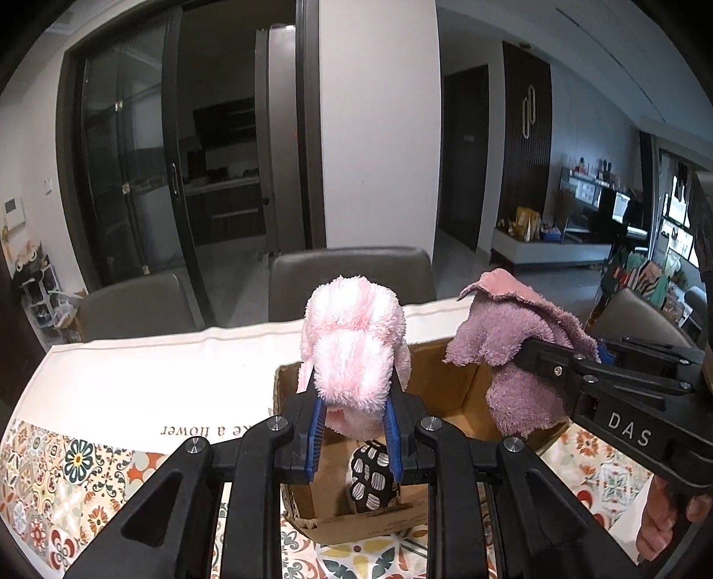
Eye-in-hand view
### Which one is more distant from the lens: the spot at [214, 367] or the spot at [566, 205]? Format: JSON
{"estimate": "spot at [566, 205]"}

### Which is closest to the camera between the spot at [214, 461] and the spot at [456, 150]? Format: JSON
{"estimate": "spot at [214, 461]"}

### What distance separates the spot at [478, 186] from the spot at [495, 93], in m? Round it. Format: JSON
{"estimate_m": 1.0}

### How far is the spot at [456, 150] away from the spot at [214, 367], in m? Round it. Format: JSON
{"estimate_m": 3.3}

